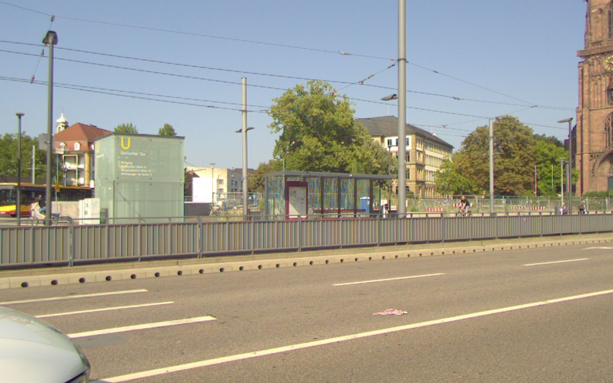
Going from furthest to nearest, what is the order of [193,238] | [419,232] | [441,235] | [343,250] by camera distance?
[441,235], [419,232], [343,250], [193,238]

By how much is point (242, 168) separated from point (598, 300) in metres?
18.2

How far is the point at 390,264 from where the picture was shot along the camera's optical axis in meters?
11.6

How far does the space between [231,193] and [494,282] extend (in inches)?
1190

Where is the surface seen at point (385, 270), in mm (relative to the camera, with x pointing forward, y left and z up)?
(10267, -1636, -1599)

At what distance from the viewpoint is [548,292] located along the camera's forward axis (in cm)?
768

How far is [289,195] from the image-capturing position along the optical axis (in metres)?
25.3

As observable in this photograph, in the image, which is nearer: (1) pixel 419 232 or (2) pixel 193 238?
(2) pixel 193 238

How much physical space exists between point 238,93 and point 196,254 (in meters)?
14.0

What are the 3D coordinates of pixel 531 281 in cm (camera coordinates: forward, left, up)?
(888, -397, -153)

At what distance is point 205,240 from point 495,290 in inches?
252

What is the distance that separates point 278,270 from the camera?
33.6 feet

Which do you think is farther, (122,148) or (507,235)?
(122,148)

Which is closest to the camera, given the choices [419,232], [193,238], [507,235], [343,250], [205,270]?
[205,270]

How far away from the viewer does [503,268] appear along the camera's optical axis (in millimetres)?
10621

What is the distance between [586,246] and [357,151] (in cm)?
6361

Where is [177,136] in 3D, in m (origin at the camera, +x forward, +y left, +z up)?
(22.27, 6.14, 2.52)

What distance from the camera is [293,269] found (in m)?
10.2

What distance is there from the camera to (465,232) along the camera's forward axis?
17004mm

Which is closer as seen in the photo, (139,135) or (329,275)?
(329,275)

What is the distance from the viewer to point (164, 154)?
71.6 ft

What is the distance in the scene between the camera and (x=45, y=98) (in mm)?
9424

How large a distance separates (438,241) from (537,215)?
242 inches
